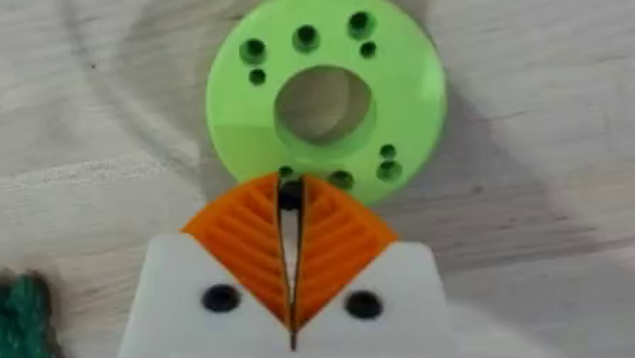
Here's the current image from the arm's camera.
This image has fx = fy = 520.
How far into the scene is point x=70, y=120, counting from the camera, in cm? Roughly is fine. The camera is 21cm from point x=70, y=120.
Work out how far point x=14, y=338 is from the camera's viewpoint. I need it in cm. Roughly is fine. Roughly 24cm.
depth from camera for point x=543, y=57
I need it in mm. About 206mm from the camera.
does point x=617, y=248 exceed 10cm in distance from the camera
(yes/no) yes
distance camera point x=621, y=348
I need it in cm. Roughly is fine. 28cm.
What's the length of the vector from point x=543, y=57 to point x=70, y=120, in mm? It's about 193mm.
